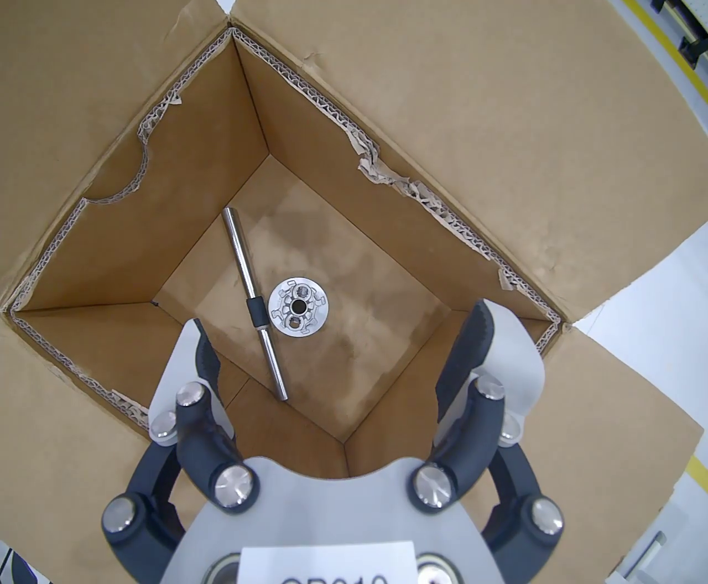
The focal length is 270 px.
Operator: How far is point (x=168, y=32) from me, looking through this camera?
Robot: The camera is 13.6 cm from point (x=168, y=32).
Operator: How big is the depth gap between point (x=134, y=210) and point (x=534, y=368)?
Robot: Roughly 11.2 cm.
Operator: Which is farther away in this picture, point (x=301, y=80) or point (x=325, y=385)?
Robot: I think point (x=325, y=385).
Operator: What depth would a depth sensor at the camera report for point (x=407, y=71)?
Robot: Point (x=407, y=71) sits about 13.6 cm away.
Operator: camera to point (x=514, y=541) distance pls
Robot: The camera is 6.4 cm from point (x=514, y=541).
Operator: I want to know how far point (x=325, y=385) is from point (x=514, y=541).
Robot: Straight line: 27.9 cm.
